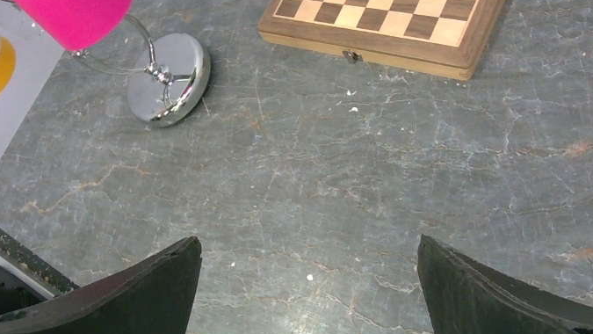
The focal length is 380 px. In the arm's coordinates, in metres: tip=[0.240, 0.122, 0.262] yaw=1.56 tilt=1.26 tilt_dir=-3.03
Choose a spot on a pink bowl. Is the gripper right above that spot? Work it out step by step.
Pink bowl: pixel (78, 13)
Where the gripper would land: (398, 300)
Error right in the picture ≈ -0.224 m
Error up in the picture ≈ 0.229 m
Picture right, in the arm's axes = (cos(yaw), sin(yaw)) = (cos(1.56), sin(1.56)) = (0.011, 1.000)
Picture up, in the arm's axes = (-sin(yaw), cos(yaw)) = (-1.000, 0.011)
Move = error right × picture right + error up × picture up = -0.224 × (0.011, 1.000) + 0.229 × (-1.000, 0.011) = (-0.231, -0.221) m
Goal = tip + move = (0.240, 0.122) + (-0.231, -0.221) = (0.009, -0.099) m
Distance to move = √((-0.231)² + (-0.221)²) = 0.320 m
Lined up (within 0.02 m)? 0.320 ≥ 0.02, so no
